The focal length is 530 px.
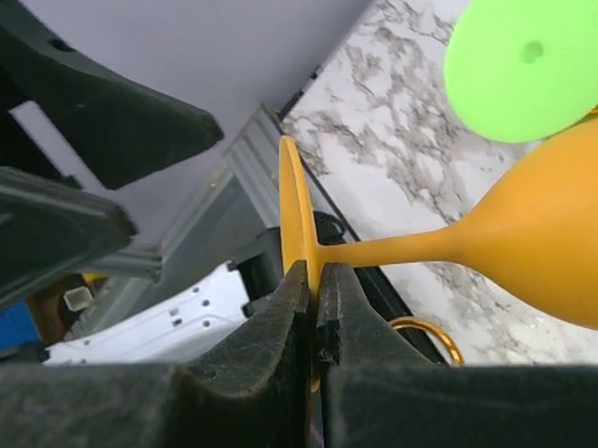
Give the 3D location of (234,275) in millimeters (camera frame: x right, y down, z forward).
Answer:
(-56, 45, 470)

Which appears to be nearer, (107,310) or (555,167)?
(555,167)

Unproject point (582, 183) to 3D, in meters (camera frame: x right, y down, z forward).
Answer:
(0.083, -0.012, 0.146)

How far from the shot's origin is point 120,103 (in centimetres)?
21.6

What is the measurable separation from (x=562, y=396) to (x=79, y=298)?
2.076m

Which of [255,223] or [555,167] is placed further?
[255,223]

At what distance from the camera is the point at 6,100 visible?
22.4 cm

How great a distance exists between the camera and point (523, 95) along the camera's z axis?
190 millimetres

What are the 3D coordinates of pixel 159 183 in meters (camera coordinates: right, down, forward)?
(-0.191, -0.056, 0.740)

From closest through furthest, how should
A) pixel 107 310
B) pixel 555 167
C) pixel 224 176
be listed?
pixel 555 167
pixel 224 176
pixel 107 310

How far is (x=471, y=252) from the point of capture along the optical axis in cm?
16.1

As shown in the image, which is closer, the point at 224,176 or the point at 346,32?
the point at 346,32

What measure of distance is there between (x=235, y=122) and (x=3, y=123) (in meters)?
0.503

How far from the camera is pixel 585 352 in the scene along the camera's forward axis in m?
0.410

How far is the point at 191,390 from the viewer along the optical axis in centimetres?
3.7

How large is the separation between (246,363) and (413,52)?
1.797 feet

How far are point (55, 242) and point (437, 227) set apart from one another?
0.411 meters

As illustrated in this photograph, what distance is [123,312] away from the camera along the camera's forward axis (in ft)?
2.788

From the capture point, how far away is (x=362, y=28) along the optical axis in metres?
0.622

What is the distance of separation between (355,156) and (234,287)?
8.80 inches

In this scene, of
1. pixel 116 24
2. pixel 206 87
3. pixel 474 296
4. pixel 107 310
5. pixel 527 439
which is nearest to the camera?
pixel 527 439

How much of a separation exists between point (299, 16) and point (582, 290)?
56.0cm

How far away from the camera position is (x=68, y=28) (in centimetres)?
53.0
